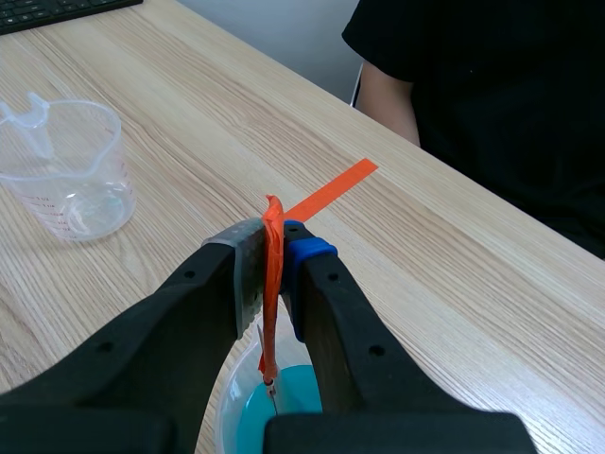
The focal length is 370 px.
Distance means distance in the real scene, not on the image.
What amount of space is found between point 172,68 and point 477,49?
403 mm

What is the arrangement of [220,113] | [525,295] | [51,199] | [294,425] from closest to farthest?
1. [294,425]
2. [51,199]
3. [525,295]
4. [220,113]

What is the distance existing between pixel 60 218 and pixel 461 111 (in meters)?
0.497

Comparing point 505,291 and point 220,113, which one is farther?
point 220,113

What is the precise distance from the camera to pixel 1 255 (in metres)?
0.301

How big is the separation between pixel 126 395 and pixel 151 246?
0.279m

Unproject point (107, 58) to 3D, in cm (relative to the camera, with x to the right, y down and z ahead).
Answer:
(-27.2, -22.6, 49.4)

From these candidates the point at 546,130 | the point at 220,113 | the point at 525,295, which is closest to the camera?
the point at 525,295

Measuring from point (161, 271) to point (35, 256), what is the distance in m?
0.106

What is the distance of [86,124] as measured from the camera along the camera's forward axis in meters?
0.305

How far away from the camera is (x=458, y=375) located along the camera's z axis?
27.0 cm

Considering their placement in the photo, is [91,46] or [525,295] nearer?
[525,295]

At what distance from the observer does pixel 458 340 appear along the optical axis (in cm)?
28.7

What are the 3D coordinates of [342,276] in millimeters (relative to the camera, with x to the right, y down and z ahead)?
(8, 12, 90)

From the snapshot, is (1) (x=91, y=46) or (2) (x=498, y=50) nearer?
(2) (x=498, y=50)

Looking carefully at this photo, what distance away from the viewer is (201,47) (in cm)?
53.1

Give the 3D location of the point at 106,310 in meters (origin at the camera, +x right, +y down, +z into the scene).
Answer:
(-0.154, 0.065, 0.279)

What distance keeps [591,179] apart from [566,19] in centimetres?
23.8

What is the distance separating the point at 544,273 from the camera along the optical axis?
1.087 ft

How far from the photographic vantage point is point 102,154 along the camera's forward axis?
0.259 metres

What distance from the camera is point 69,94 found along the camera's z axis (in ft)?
1.442

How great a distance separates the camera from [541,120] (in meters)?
0.483
